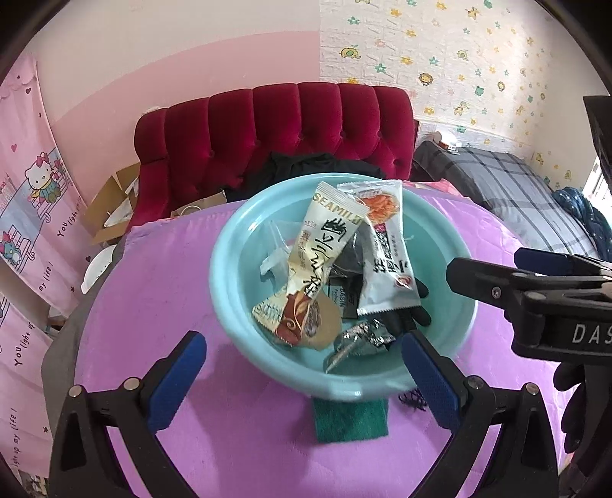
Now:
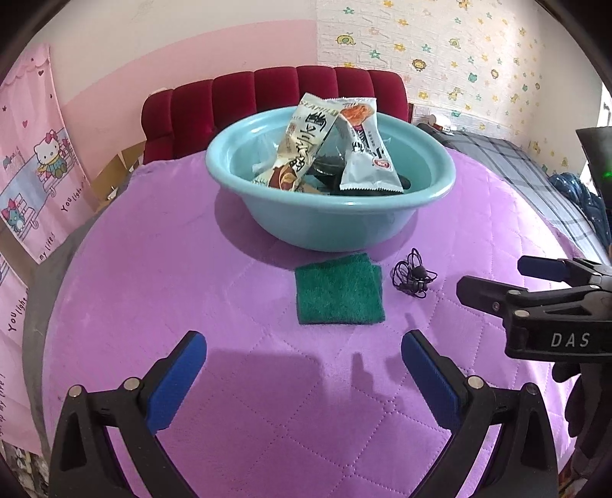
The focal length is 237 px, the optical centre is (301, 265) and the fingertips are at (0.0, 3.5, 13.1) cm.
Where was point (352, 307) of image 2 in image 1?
[361, 429]
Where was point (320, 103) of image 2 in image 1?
[339, 198]
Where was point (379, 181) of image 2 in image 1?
[398, 299]
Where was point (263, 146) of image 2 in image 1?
[271, 237]
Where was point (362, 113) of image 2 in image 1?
[386, 207]
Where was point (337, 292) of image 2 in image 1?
[349, 418]
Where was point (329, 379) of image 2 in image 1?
[340, 480]
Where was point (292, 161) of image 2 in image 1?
[308, 286]
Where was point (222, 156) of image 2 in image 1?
[225, 276]
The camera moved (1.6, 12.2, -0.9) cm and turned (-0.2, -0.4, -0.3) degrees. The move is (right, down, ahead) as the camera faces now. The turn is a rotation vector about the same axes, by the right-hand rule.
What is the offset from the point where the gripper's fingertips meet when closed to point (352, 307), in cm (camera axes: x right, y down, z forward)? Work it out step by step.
Same point in image 1: (361, 429)
Lens distortion: too large to triangulate
Depth by eye ≈ 19.1 cm
Right of the camera = (x - centre x) * depth / focal length = (352 - 301) * 19.1 / 237 = 4.1 cm
Down from the camera = (y - centre y) * depth / focal length = (307 - 265) * 19.1 / 237 = 3.4 cm
From the fingertips = (right, down, depth) - fingertips = (4.1, 3.4, 19.1) - (0.0, 3.5, 13.1) = (4.1, -0.1, 6.0) cm
Between the fingers? no
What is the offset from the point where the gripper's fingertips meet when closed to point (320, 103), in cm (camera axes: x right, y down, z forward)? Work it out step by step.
Same point in image 1: (339, 198)
Lens distortion: too large to triangulate
Depth by eye ≈ 22.4 cm
Right of the camera ≈ 2.2 cm
Down from the camera ≈ -18.5 cm
From the fingertips = (right, down, depth) - fingertips = (2.2, -18.5, 22.4) - (0.0, 3.5, 13.1) = (2.2, -22.0, 9.3) cm
Between the fingers? no
